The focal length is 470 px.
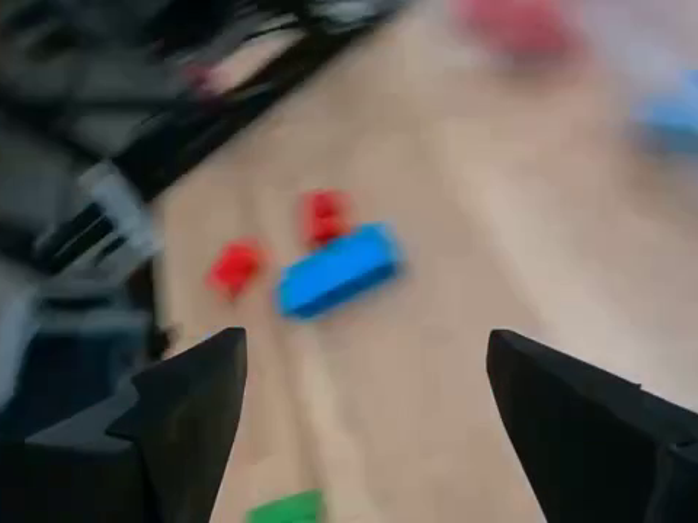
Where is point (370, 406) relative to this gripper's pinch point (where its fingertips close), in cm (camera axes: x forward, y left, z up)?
(32.6, -1.3, -11.6)

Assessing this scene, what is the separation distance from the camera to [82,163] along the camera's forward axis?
67.9 cm

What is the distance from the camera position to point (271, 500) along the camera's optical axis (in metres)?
0.450

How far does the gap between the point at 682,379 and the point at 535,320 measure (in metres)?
0.104

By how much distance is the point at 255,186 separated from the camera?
0.638 metres

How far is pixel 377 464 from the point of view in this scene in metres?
0.412

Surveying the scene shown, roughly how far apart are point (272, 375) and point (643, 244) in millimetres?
366

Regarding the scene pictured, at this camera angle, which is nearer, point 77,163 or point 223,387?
point 223,387

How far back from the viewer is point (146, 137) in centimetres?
70.2

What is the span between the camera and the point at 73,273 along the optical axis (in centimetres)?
82.9

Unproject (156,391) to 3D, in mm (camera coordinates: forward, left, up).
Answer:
(70, 30, -20)

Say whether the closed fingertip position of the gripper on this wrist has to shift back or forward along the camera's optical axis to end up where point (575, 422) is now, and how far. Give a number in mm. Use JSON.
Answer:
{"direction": "back", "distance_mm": 31}

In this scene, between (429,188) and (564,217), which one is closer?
(564,217)

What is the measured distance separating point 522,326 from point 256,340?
28.9 cm

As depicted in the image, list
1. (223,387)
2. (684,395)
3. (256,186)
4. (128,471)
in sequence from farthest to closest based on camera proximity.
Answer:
(256,186)
(684,395)
(223,387)
(128,471)

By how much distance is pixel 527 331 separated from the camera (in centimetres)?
39.1

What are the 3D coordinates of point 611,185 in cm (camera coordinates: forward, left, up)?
(40.1, -22.1, 6.4)

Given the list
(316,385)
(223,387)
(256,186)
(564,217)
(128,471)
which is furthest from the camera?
(256,186)

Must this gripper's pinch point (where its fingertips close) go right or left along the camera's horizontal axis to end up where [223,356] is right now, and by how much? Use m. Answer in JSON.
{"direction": "left", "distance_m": 0.030}

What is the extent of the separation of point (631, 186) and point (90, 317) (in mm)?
1169

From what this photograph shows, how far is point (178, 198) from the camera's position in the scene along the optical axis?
28.70 inches

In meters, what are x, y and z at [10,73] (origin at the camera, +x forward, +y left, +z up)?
(0.578, 0.433, 0.241)

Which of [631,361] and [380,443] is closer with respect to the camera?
[631,361]

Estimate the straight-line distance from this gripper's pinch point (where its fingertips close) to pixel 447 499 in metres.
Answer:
0.323

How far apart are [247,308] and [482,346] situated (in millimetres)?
283

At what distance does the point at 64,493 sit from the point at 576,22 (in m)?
0.570

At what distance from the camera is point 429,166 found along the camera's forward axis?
1.650 ft
